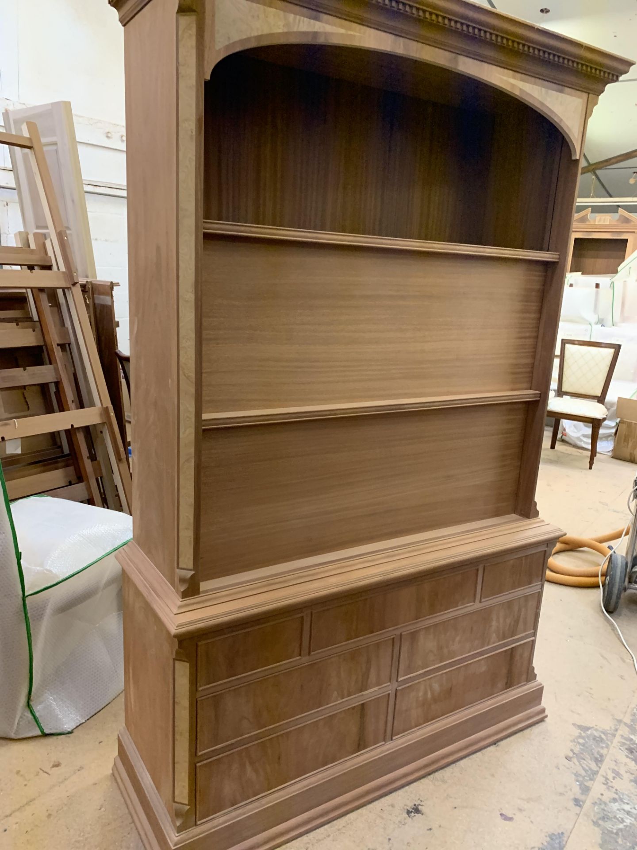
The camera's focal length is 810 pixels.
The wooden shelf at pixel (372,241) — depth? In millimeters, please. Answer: 2988 millimeters
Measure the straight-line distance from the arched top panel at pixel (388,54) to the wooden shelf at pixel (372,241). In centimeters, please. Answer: 64.6 centimeters
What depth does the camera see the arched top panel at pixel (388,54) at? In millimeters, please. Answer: 2847 millimeters
